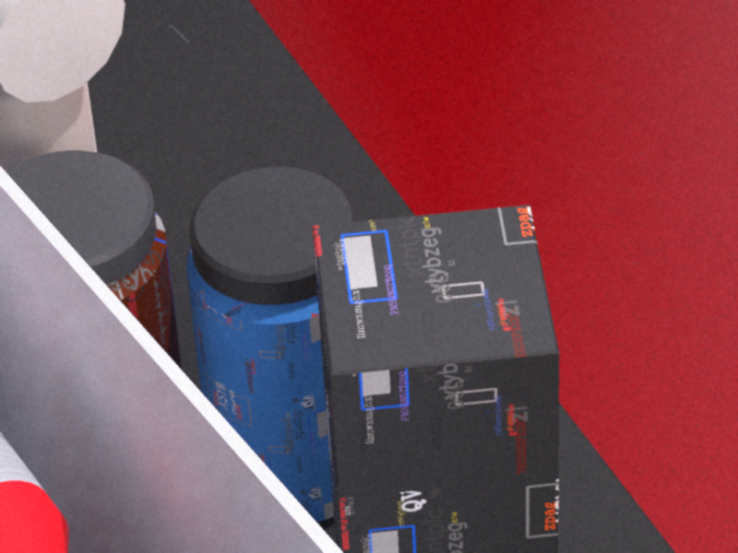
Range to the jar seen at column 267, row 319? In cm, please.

103.9

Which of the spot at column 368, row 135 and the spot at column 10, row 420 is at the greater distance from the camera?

spot at column 368, row 135

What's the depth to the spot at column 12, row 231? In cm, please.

95.0

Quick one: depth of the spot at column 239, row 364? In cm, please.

105.8

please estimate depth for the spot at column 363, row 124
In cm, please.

227.9

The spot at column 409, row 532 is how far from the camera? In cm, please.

96.6

